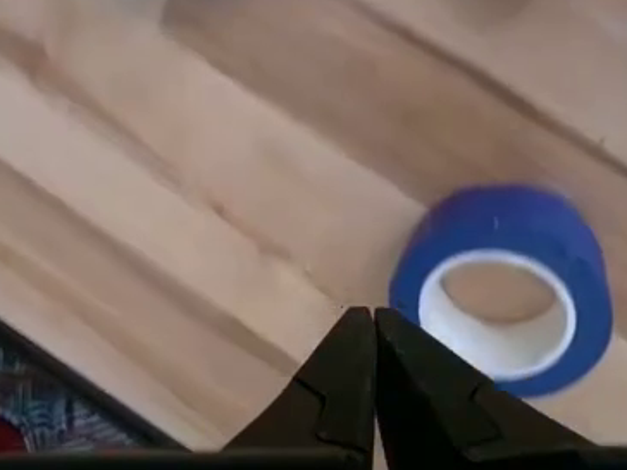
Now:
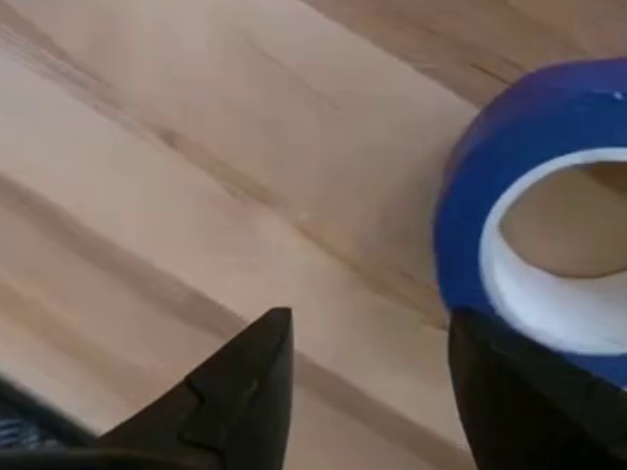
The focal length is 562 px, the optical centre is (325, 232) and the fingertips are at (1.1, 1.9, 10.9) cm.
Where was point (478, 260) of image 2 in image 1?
[418, 308]
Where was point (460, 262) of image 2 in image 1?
[406, 308]
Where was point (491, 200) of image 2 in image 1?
[427, 272]
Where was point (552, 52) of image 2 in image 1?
[473, 176]
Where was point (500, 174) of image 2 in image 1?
[435, 257]
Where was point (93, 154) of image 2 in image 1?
[163, 215]
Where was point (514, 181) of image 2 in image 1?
[438, 264]
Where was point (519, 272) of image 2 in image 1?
[450, 316]
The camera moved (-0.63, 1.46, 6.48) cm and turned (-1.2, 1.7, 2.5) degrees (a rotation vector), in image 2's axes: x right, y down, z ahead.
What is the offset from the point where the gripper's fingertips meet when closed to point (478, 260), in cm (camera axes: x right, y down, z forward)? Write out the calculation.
Match in image 1: (418, 308)
Lens distortion: small
With the camera's turn undone = (418, 308) rotated by (1.2, -1.7, -2.5) degrees = (404, 292)
Parallax in x = 404 - 478 = -74 px
Pixels from centre = 404 - 325 = 79 px
Depth = (focal length * move right - pixels from centre * move ahead) / parallax = (562 * (-0.63) - 79 * 6.48) / (-74) = (-354.06 - 511.92) / (-74) = -865.98 / (-74) = 11.7 cm
Right of the camera = (x - centre x) * depth / focal length = (478 - 325) * 11.7 / 562 = 3.2 cm
Down from the camera = (y - centre y) * depth / focal length = (260 - 232) * 11.7 / 562 = 0.6 cm
From the fingertips = (right, down, depth) - fingertips = (3.2, 0.6, 11.7) - (1.1, 1.9, 10.9) = (2.1, -1.3, 0.8) cm
Is that point where the fingertips would close? maybe
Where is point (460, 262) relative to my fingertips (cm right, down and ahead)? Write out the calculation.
Match in image 1: (406, 308)
Lens distortion: small
With the camera's turn undone = (406, 308) rotated by (1.2, -1.7, -2.5) degrees = (392, 293)
Parallax in x = 392 - 460 = -68 px
Pixels from centre = 392 - 325 = 67 px
Depth = (focal length * move right - pixels from centre * move ahead) / parallax = (562 * (-0.63) - 67 * 6.48) / (-68) = (-354.06 - 434.16) / (-68) = -788.22 / (-68) = 11.6 cm
Right of the camera = (x - centre x) * depth / focal length = (460 - 325) * 11.6 / 562 = 2.8 cm
Down from the camera = (y - centre y) * depth / focal length = (262 - 232) * 11.6 / 562 = 0.6 cm
From the fingertips = (right, down, depth) - fingertips = (2.8, 0.6, 11.6) - (1.1, 1.9, 10.9) = (1.7, -1.3, 0.7) cm
Is that point where the fingertips would close? maybe
